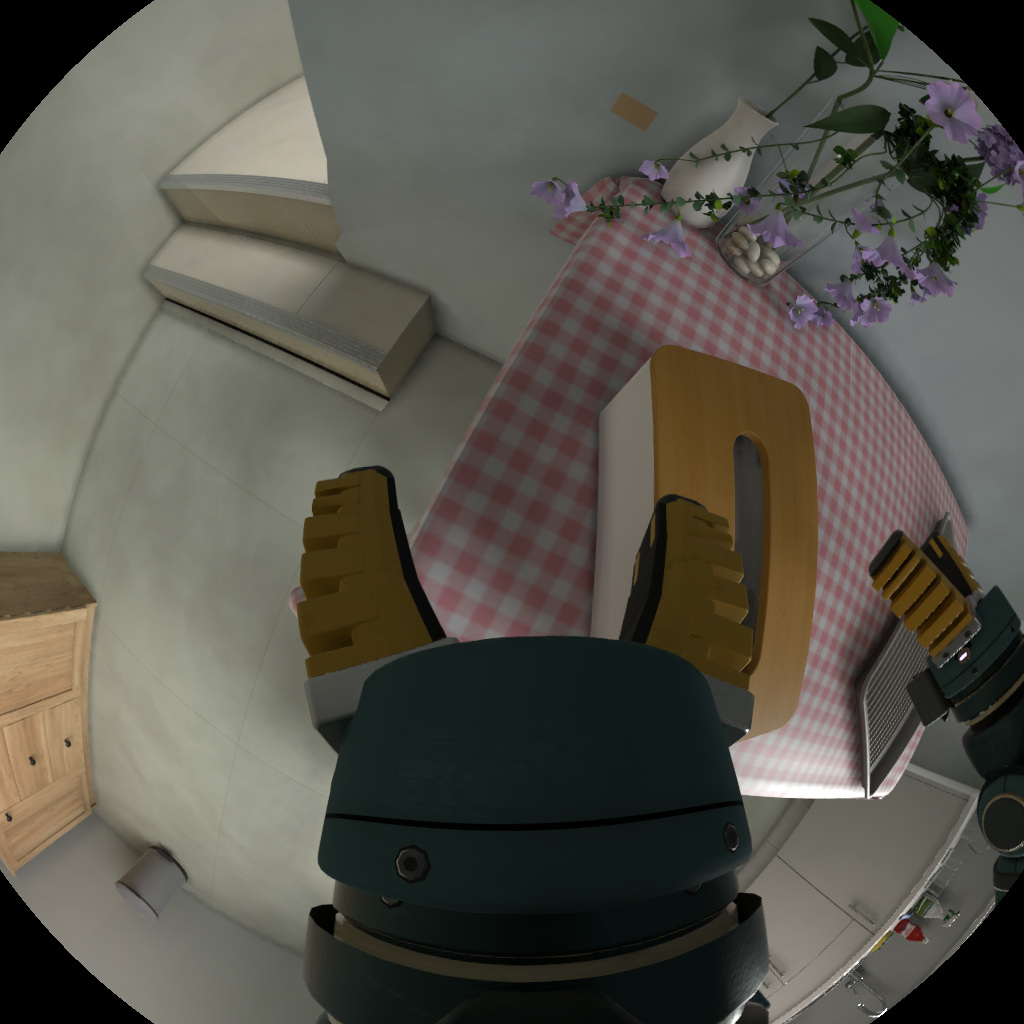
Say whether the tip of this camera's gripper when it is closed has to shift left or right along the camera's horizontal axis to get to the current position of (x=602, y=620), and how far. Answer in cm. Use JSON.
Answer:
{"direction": "right", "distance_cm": 5.4}

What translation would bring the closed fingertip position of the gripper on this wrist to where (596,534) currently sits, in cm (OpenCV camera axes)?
(5.6, 1.0, 14.6)

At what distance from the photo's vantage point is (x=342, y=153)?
0.419m

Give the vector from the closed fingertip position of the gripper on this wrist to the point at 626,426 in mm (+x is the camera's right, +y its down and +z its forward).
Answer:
(63, -57, 93)

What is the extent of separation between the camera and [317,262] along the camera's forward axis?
794 mm

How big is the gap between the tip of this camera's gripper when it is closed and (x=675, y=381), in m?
0.122

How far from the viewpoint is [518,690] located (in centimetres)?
3.9

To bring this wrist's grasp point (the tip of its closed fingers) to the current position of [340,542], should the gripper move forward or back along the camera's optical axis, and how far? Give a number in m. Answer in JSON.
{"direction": "back", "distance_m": 0.037}

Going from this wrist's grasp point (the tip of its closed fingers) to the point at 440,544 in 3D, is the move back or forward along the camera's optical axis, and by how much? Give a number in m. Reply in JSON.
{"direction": "forward", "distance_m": 0.127}

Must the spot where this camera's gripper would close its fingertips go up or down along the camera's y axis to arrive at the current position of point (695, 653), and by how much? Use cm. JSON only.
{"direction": "down", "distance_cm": 2.1}

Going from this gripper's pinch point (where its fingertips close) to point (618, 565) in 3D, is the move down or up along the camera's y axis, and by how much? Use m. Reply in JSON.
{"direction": "down", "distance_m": 0.025}

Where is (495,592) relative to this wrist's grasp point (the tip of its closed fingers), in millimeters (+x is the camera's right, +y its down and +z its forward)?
(-15, 48, 133)

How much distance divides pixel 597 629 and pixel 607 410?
0.149 meters

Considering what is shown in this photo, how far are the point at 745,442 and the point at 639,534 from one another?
0.492ft

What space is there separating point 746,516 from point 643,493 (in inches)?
5.14

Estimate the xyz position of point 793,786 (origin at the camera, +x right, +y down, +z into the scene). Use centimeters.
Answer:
(33.8, 33.0, 27.5)

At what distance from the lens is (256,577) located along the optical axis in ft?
2.970

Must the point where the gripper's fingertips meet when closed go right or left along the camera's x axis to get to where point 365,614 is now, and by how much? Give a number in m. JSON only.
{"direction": "left", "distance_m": 0.031}

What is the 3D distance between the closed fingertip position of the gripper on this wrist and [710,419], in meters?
0.127

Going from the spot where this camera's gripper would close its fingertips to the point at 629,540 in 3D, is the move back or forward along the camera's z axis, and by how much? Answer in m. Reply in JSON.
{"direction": "forward", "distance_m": 0.081}
